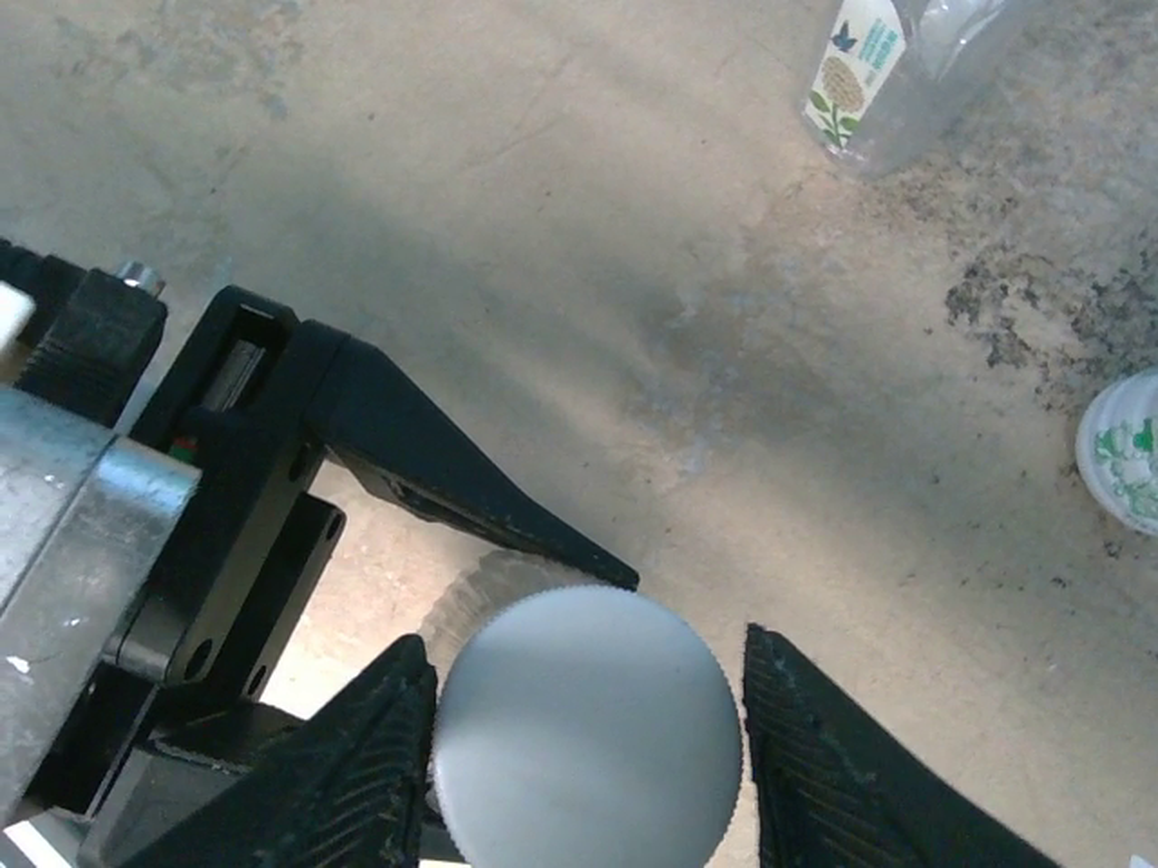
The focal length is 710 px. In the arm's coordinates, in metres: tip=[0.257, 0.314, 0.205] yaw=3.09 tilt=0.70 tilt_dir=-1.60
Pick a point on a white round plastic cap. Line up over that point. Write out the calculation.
White round plastic cap: at (588, 724)
Spot straight below the gripper: (590, 671)
Gap right in the image: about 0.000 m
Gap up in the image: about -0.006 m
Image right, in the arm's axes = (cos(yaw), sin(yaw)) = (cos(3.09), sin(3.09)) = (-0.999, 0.052)
Image up, in the arm's axes = (-sin(yaw), cos(yaw)) = (-0.052, -0.999)
Move = gap right * image right + gap up * image up = 0.000 * (-0.999, 0.052) + (-0.006) * (-0.052, -0.999) = (0.000, 0.006) m
New position = tip + move = (0.257, 0.314) + (0.000, 0.006) = (0.257, 0.320) m
Length of the move = sqrt(0.000^2 + 0.006^2) = 0.006 m
Lined up to begin with (within 0.02 m)? 0.006 < 0.02, so yes
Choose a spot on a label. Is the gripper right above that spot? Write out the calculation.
Label: at (865, 44)
Spot straight below the gripper: (590, 671)
Gap right in the image: about 0.098 m
Gap up in the image: about 0.204 m
Image right, in the arm's axes = (cos(yaw), sin(yaw)) = (cos(3.09), sin(3.09)) = (-0.999, 0.052)
Image up, in the arm's axes = (-sin(yaw), cos(yaw)) = (-0.052, -0.999)
Move = gap right * image right + gap up * image up = 0.098 * (-0.999, 0.052) + 0.204 * (-0.052, -0.999) = (-0.109, -0.199) m
New position = tip + move = (0.257, 0.314) + (-0.109, -0.199) = (0.148, 0.115) m
Length of the move = sqrt((-0.109)^2 + (-0.199)^2) = 0.227 m
Lined up (within 0.02 m)? 0.227 >= 0.02, so no
